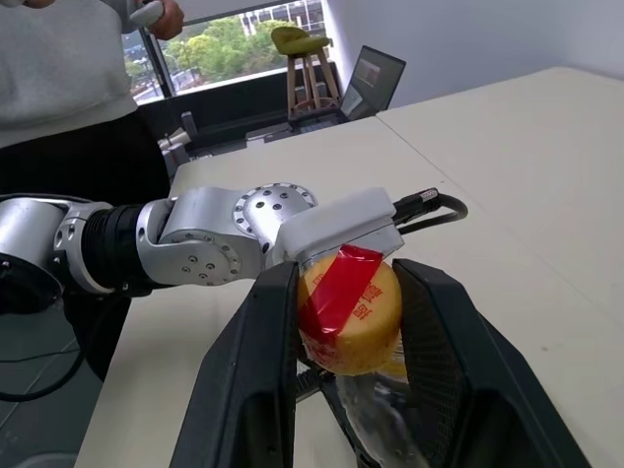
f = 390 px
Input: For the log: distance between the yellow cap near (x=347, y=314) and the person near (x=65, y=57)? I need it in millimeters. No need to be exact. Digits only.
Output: 819
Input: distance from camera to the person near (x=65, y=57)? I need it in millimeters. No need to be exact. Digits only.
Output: 685
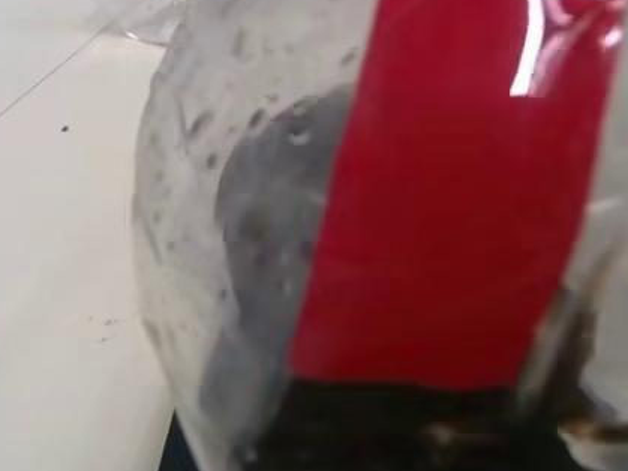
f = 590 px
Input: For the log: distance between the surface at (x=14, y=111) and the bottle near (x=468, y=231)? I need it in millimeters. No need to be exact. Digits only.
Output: 210
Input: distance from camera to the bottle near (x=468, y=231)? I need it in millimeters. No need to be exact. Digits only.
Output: 106
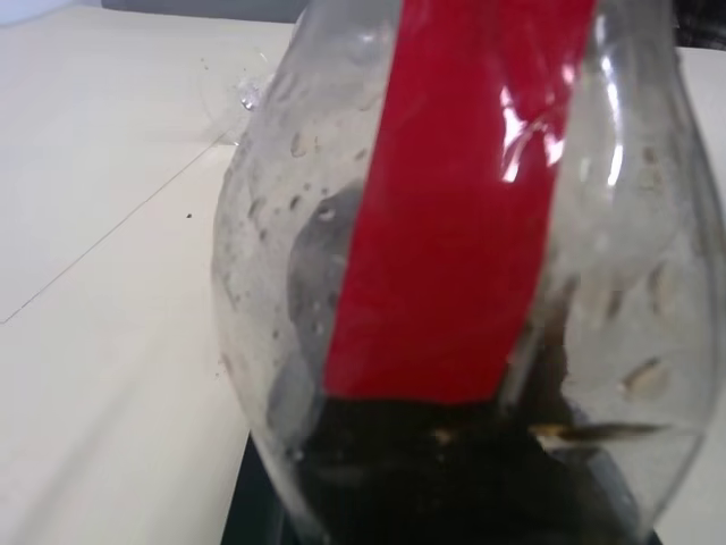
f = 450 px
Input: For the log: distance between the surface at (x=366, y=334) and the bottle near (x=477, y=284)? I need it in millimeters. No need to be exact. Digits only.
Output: 20
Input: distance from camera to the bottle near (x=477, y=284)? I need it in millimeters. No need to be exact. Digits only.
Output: 74
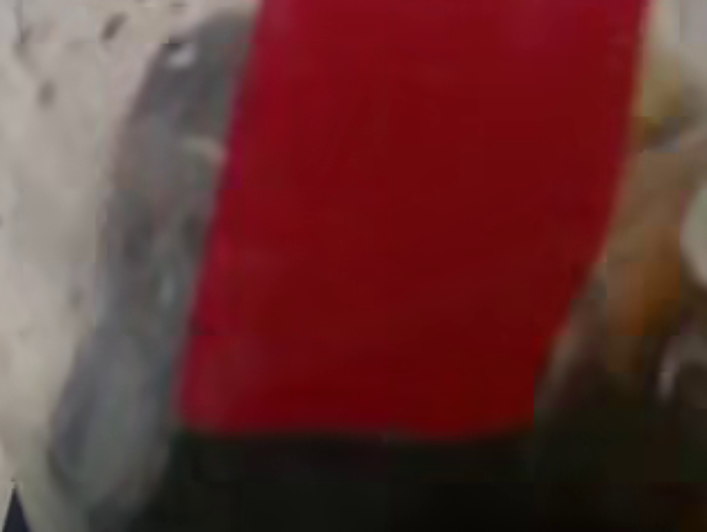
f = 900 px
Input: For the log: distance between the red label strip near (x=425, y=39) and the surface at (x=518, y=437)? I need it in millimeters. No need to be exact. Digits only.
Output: 27
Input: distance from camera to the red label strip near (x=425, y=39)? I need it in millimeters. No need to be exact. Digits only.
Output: 60
